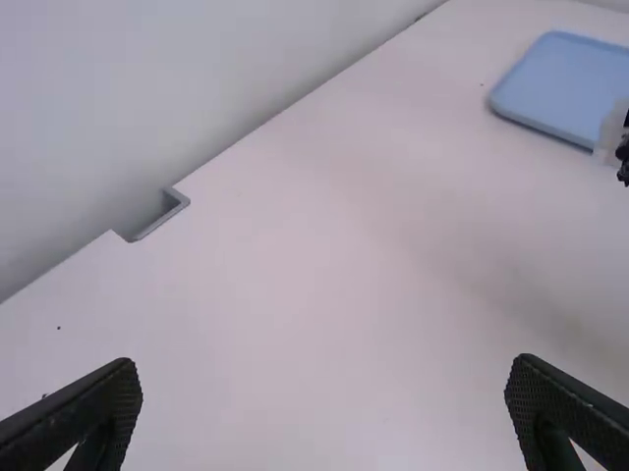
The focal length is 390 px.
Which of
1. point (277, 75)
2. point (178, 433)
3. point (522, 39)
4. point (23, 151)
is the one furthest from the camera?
point (522, 39)

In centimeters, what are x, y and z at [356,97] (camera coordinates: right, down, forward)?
(4.1, -17.7, 47.7)

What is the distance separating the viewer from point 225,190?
368mm

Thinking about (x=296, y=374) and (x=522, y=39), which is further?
(x=522, y=39)

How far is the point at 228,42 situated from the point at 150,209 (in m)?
0.182

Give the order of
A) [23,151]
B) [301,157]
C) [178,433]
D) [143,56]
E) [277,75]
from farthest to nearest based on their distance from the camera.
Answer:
1. [277,75]
2. [301,157]
3. [143,56]
4. [23,151]
5. [178,433]

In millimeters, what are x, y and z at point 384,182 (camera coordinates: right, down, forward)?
(61, -57, 382)

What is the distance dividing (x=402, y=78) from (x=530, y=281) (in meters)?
0.323

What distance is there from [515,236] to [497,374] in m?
0.133

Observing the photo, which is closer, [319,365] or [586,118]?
[319,365]

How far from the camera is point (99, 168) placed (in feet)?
1.068

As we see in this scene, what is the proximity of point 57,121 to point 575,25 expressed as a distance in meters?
0.763

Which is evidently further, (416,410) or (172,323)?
(172,323)

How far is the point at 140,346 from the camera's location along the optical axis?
0.268 metres

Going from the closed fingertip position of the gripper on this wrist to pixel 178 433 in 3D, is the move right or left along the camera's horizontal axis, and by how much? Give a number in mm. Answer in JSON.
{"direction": "left", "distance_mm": 90}

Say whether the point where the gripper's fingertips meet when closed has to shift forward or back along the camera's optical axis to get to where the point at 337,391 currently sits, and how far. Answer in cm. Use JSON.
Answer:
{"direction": "forward", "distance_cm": 15.9}

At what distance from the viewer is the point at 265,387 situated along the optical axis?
0.832 ft

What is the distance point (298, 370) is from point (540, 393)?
199 mm

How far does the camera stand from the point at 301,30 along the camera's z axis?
0.445 meters

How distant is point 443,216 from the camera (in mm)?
354

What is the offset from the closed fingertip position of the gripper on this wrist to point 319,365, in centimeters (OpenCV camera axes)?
(-0.3, 5.3, 16.9)

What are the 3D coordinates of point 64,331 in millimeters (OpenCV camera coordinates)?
(-187, 67, 275)

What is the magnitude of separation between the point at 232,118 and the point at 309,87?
134mm

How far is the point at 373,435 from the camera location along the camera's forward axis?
237 millimetres

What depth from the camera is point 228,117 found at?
1.366 ft

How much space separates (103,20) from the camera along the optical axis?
276 millimetres

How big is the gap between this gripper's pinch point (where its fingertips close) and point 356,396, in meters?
0.172
